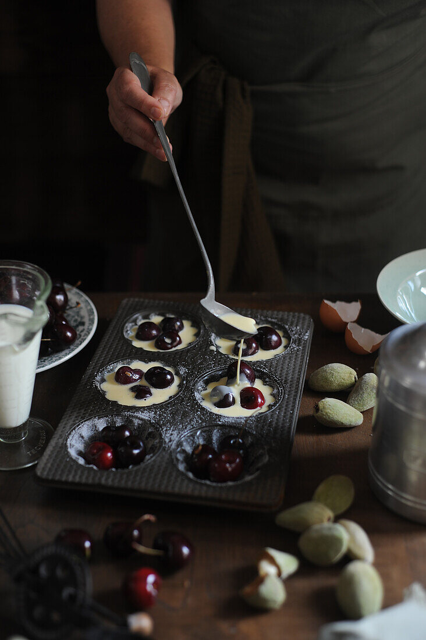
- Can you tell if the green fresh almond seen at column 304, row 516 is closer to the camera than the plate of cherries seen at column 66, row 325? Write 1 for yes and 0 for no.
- 1
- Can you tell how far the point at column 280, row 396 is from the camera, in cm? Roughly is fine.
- 89 cm
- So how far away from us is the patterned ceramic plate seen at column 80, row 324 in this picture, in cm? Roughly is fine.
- 101 cm
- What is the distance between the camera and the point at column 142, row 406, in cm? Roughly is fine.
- 89 cm
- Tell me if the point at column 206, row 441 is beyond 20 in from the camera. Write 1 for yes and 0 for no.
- 1
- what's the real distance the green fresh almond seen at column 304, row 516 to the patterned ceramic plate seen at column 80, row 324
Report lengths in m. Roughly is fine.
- 0.35 m
